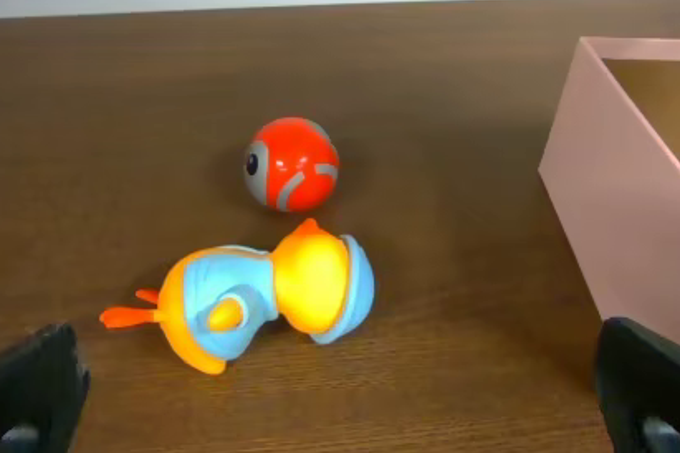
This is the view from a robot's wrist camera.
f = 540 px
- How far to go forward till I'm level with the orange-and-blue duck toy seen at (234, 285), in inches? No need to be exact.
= 5
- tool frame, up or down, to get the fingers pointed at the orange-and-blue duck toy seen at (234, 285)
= down
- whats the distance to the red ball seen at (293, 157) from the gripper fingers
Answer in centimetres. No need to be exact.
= 22
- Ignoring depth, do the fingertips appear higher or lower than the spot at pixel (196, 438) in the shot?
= higher
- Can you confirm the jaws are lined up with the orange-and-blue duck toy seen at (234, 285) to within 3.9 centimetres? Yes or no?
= no
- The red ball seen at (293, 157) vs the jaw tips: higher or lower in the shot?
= higher
